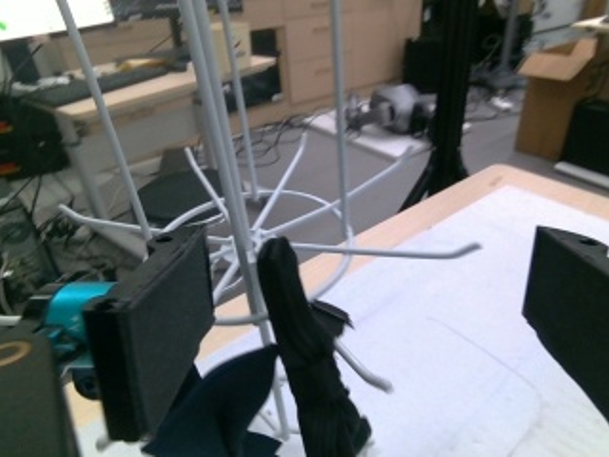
Let me check the distance from the point at (x=579, y=50) to the point at (x=364, y=75). I need it in metres. Just the number.
=> 1.50
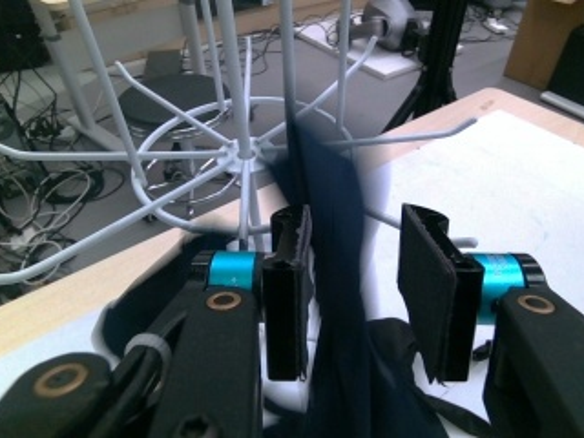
Let me check the distance from the point at (x=508, y=387) to the point at (x=396, y=104). I need it in metres. Just the number.
=> 2.05
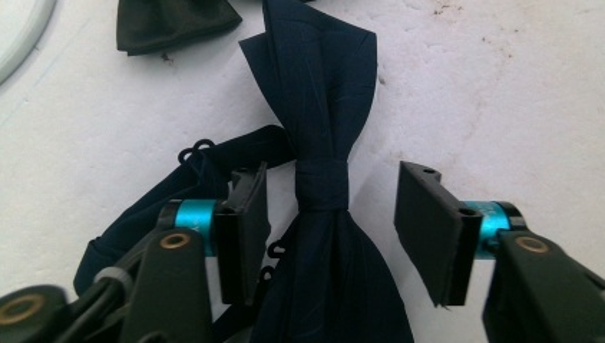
Let me check the distance from the white table seen at (x=501, y=91) to the point at (x=511, y=165). I need it in metres. Just the number.
=> 0.03
